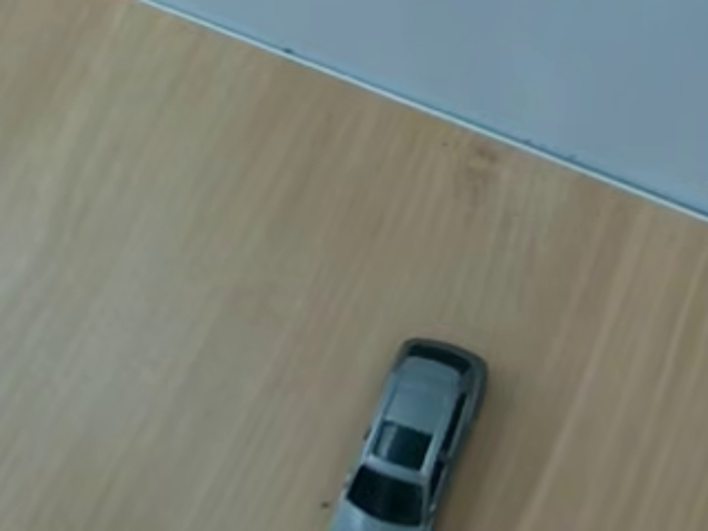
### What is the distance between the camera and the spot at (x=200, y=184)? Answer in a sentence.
The spot at (x=200, y=184) appears at a camera distance of 27.5 cm.

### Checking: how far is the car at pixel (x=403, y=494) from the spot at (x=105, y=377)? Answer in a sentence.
A string stretched from the car at pixel (x=403, y=494) to the spot at (x=105, y=377) would measure 10.0 cm.

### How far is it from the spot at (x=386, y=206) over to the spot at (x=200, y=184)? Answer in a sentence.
The vector from the spot at (x=386, y=206) to the spot at (x=200, y=184) has a length of 5.8 cm.

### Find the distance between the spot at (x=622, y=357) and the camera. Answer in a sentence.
The camera is separated from the spot at (x=622, y=357) by 23.4 cm.

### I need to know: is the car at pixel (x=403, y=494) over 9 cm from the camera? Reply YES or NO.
YES

